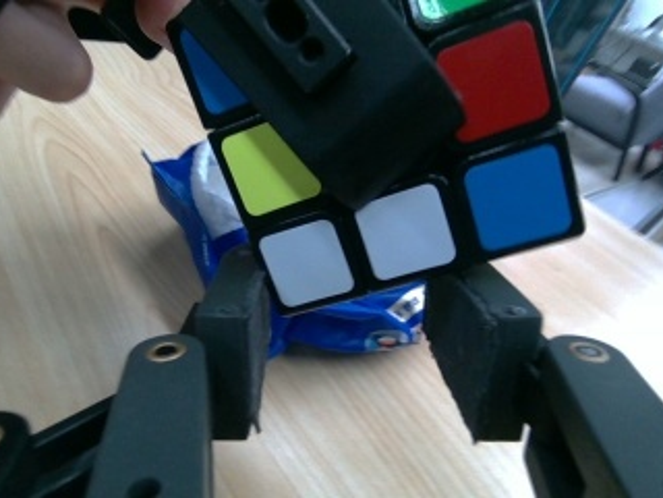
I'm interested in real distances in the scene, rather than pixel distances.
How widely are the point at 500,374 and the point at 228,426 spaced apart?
5.6 cm

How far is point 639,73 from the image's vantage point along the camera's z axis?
369.3 cm

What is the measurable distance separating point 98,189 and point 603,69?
12.684ft

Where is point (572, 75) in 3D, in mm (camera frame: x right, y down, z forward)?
(926, -667, 1765)

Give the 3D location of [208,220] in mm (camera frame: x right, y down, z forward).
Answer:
(-51, -12, 185)

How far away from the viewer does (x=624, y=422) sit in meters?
0.067

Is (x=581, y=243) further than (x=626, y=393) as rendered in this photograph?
Yes

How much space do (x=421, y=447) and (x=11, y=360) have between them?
16.4cm

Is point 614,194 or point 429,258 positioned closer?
point 429,258

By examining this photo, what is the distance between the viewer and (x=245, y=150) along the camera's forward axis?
6.8cm

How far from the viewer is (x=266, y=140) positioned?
0.067 meters

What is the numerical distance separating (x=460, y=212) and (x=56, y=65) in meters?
0.087

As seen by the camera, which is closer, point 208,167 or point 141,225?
point 208,167

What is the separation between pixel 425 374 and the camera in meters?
0.223

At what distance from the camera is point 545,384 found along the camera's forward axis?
8.3 cm

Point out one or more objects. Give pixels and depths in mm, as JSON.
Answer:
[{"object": "upholstered office chair", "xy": [637, 98], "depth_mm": 2867}]

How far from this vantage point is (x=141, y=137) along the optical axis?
30.5cm

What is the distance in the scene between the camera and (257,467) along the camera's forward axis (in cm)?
16.1
